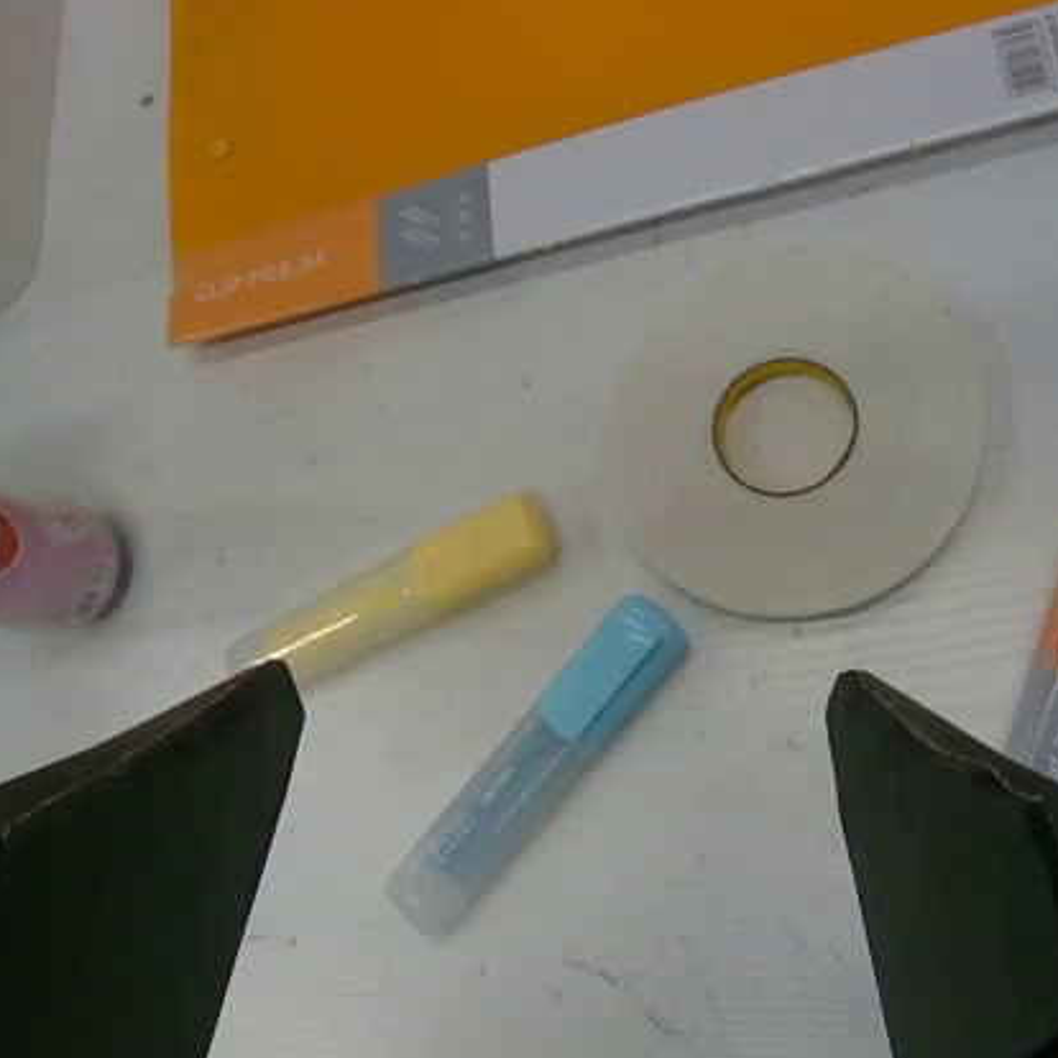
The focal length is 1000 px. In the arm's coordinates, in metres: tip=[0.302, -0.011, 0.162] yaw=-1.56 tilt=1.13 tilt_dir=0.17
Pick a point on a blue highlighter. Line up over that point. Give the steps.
Blue highlighter: pixel (543, 760)
Going straight down, the gripper lands at: (742, 745)
Error right in the image ≈ -0.056 m
Error up in the image ≈ -0.004 m
Image right, in the arm's axes = (cos(yaw), sin(yaw)) = (cos(-1.56), sin(-1.56)) = (0.011, -1.000)
Image up, in the arm's axes = (-sin(yaw), cos(yaw)) = (1.000, 0.011)
Move = error right * image right + error up * image up = -0.056 * (0.011, -1.000) + (-0.004) * (1.000, 0.011) = (-0.005, 0.056) m
Goal = tip + move = (0.302, -0.011) + (-0.005, 0.056) = (0.297, 0.045) m
Distance to move = sqrt((-0.005)^2 + 0.056^2) = 0.056 m
Already lined up (within 0.02 m)? 0.056 >= 0.02, so no
